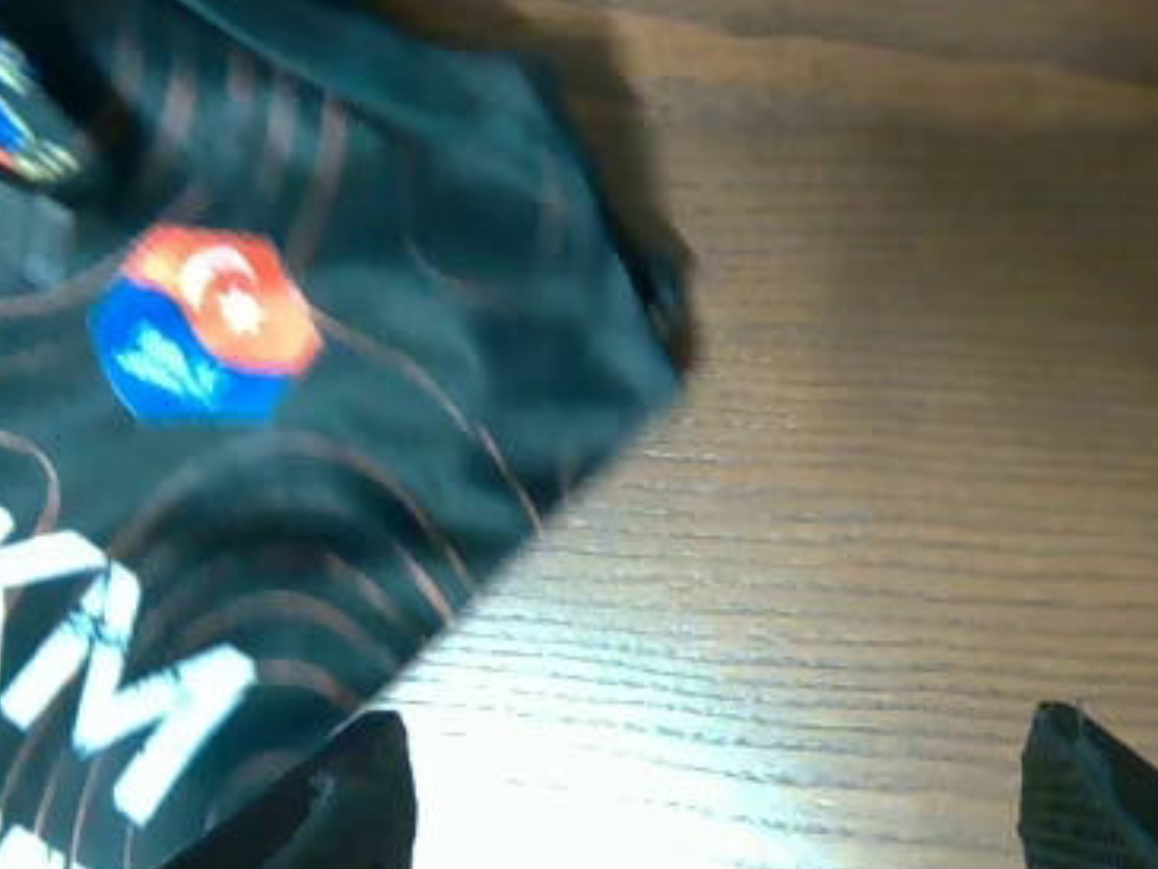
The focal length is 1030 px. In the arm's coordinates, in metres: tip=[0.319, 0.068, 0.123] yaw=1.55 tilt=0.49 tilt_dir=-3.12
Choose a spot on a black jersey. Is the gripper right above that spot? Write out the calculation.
Black jersey: at (118, 496)
Spot straight below the gripper: (727, 609)
Offset right in the image ≈ -0.133 m
Offset up in the image ≈ 0.025 m
Image right, in the arm's axes = (cos(yaw), sin(yaw)) = (cos(1.55), sin(1.55)) = (0.021, 1.000)
Image up, in the arm's axes = (-sin(yaw), cos(yaw)) = (-1.000, 0.021)
Move = offset right × image right + offset up × image up = -0.133 × (0.021, 1.000) + 0.025 × (-1.000, 0.021) = (-0.028, -0.132) m
Target = tip + move = (0.319, 0.068) + (-0.028, -0.132) = (0.291, -0.064) m
Distance to move = √((-0.028)² + (-0.132)²) = 0.135 m
Lined up (within 0.02 m)? 0.135 ≥ 0.02, so no
